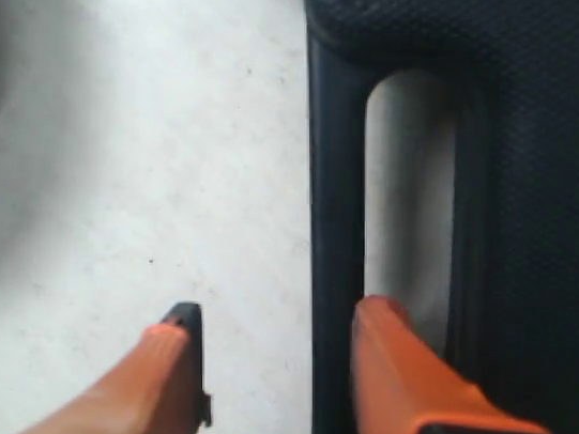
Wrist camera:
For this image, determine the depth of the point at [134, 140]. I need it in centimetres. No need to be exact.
17
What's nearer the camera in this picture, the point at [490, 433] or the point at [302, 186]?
point at [490, 433]
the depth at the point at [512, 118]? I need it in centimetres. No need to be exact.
11
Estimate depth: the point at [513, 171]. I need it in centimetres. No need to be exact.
11
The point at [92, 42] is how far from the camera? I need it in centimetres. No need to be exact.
16
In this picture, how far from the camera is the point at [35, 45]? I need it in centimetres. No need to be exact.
17
